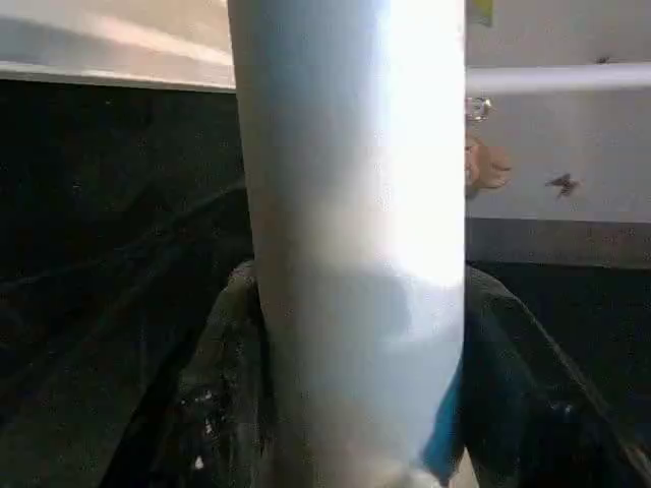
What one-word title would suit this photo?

Cylinder

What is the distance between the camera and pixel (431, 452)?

76 mm.

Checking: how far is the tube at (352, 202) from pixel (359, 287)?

14 mm.

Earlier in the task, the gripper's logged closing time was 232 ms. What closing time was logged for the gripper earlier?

232 ms

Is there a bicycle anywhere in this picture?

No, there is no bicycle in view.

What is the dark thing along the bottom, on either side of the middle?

The gripper's black fingers

